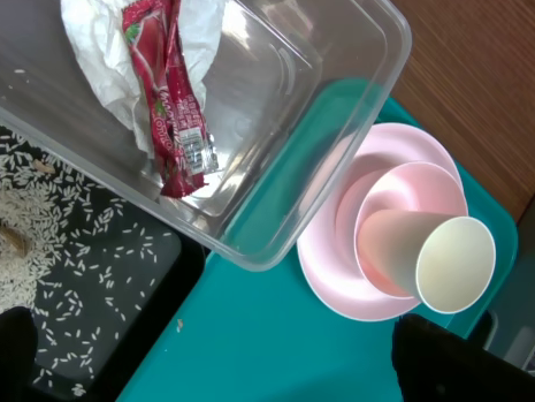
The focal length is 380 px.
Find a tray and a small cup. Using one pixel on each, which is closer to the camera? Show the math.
Tray: at (262, 346), depth ~ 34.8 cm
Small cup: at (430, 250), depth ~ 29.0 cm
Depths: 29.0 < 34.8
Answer: small cup
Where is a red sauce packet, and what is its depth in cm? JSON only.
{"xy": [152, 14], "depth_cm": 24.4}
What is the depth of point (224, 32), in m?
0.298
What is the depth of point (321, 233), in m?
0.346
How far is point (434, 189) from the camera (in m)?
0.347
